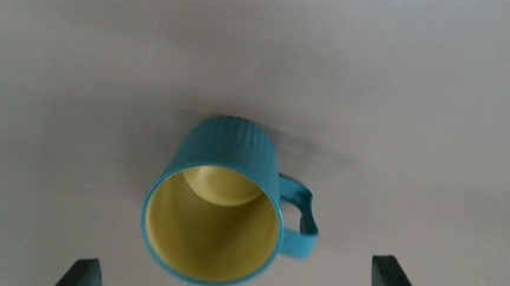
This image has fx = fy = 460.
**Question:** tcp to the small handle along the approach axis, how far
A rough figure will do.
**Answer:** 4 inches

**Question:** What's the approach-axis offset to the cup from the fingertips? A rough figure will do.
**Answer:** 6 inches

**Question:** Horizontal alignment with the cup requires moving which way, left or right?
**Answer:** Left

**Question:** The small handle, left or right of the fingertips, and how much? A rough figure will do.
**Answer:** Right by 1 inch

